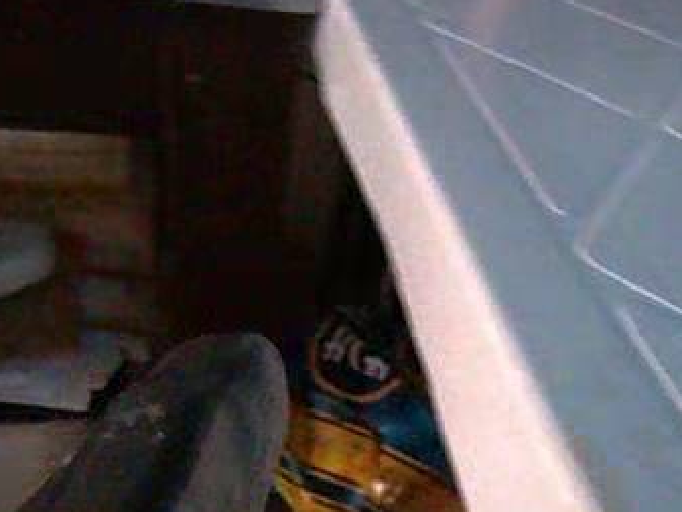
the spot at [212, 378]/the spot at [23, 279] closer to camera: the spot at [212, 378]
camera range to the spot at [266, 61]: 36.2 cm
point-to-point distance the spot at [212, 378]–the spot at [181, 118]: 30.9 cm
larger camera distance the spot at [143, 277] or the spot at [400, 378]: the spot at [143, 277]
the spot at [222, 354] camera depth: 9.0 cm
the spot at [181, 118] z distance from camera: 37.9 cm
